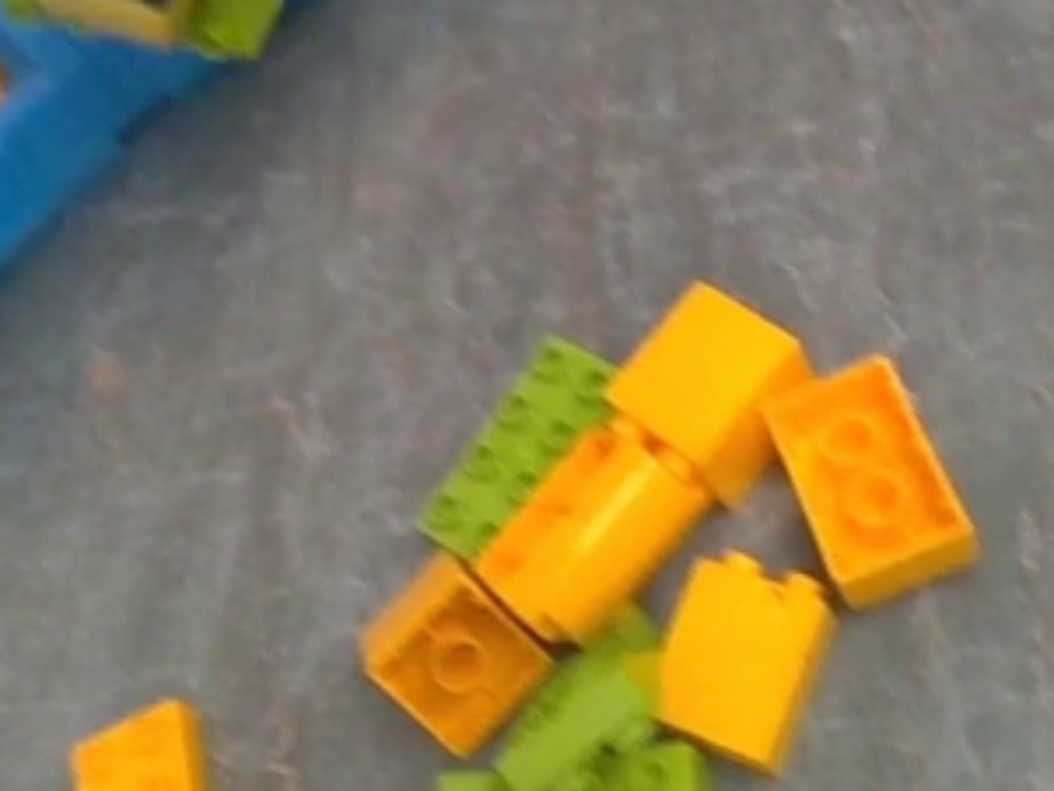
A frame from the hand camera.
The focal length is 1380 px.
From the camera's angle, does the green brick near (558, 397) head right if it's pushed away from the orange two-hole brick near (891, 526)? No.
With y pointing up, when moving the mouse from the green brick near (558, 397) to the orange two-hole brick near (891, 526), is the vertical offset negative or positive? Negative.
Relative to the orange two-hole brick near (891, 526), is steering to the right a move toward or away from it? Toward.
